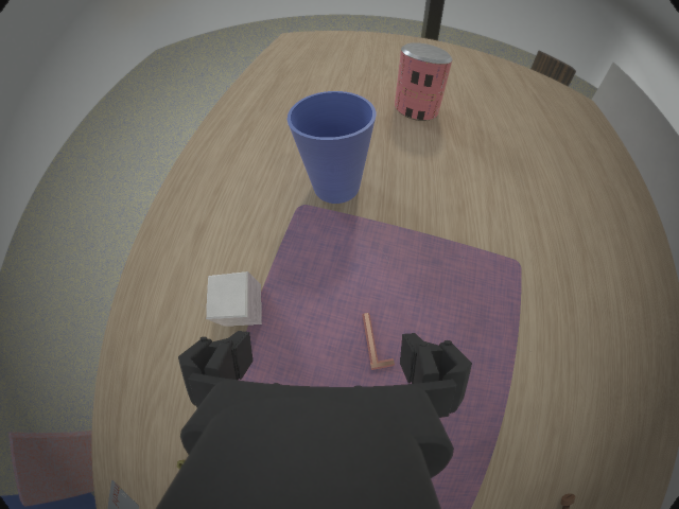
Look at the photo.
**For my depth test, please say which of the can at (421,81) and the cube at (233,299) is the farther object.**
can

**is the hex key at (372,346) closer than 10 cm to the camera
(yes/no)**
No

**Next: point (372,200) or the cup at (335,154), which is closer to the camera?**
cup at (335,154)

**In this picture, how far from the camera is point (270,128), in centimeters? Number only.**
35.8

